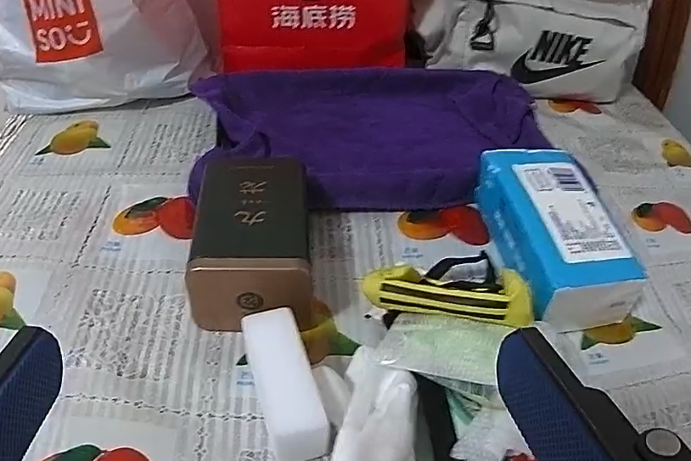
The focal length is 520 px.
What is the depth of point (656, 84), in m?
0.732
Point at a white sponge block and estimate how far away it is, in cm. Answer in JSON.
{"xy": [286, 383], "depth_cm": 26.1}
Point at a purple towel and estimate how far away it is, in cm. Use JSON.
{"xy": [367, 128], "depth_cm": 55.5}
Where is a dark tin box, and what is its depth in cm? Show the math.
Location: (252, 243)
Edges: (191, 245), (309, 238)
Size in the image = sqrt((309 - 191)^2 + (245 - 238)^2) = 118 px
Actual size: about 7.6 cm
Distance = focal length * actual size / size in the image = 520 * 7.6 / 118 = 33.5 cm
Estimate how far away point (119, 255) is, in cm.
40.8
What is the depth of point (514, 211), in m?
0.367
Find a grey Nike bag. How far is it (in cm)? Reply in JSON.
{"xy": [536, 35], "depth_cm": 57.7}
